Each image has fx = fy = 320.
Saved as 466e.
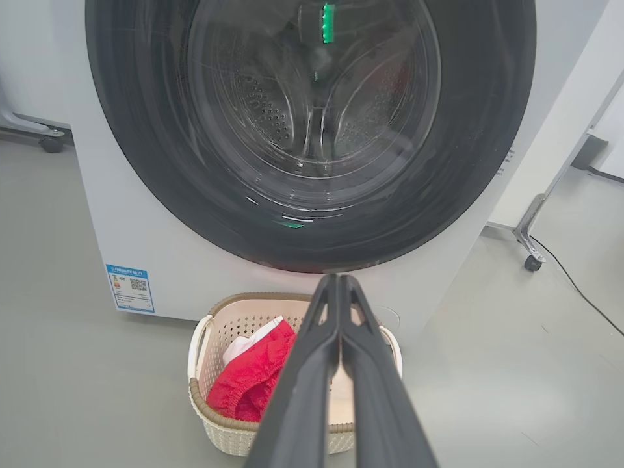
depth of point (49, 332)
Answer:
Approx. 55.7 cm.
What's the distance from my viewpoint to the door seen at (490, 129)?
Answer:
Approx. 34.1 cm.
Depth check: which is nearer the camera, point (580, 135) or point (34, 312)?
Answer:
Point (34, 312).
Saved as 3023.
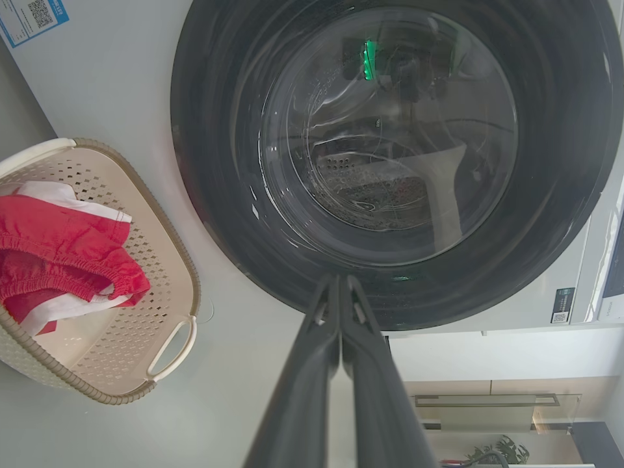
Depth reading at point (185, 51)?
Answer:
Approx. 30.8 cm.
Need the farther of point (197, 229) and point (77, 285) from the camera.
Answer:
Point (197, 229).
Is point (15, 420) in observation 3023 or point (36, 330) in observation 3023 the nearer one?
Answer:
Point (36, 330) in observation 3023.
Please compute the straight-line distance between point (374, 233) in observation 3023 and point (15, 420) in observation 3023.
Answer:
Approx. 49.1 cm.
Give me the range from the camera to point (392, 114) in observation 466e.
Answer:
Approx. 40.9 cm.
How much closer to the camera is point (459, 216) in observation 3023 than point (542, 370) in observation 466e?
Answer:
32.0 cm.
